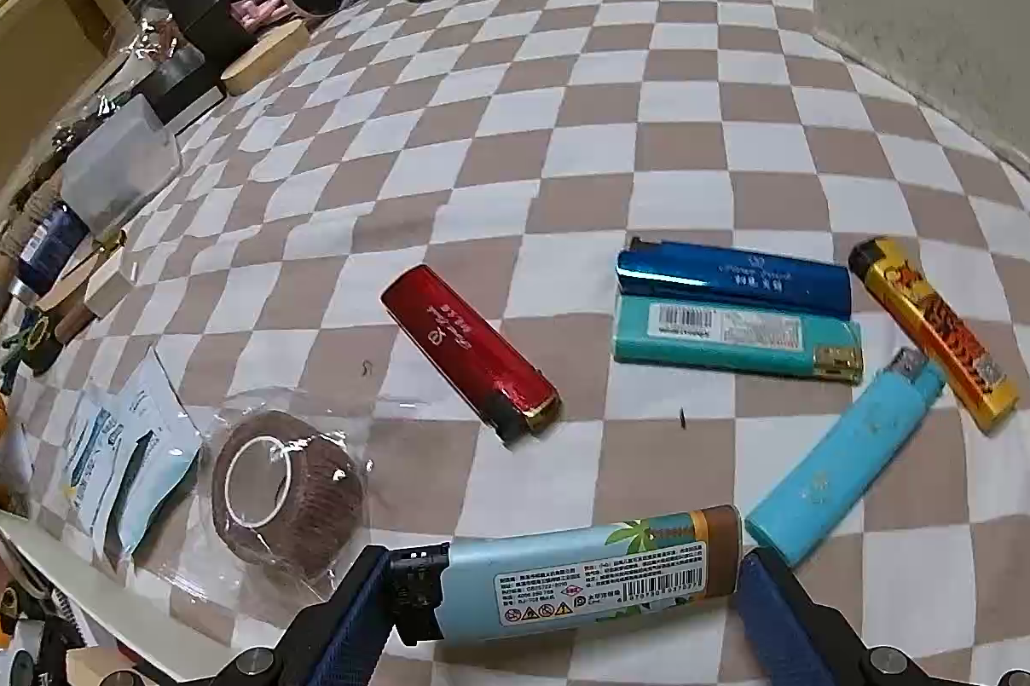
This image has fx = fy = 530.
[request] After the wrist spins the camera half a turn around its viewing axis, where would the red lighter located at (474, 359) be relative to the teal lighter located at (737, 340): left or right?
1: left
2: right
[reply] 2
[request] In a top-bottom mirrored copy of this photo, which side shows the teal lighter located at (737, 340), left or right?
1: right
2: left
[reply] 1
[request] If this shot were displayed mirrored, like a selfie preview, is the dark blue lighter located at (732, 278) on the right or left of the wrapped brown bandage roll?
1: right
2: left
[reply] 2
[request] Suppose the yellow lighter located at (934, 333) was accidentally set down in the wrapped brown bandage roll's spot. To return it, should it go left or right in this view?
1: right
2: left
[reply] 1
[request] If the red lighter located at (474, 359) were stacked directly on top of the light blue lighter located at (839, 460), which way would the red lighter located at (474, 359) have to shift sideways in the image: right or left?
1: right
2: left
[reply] 1
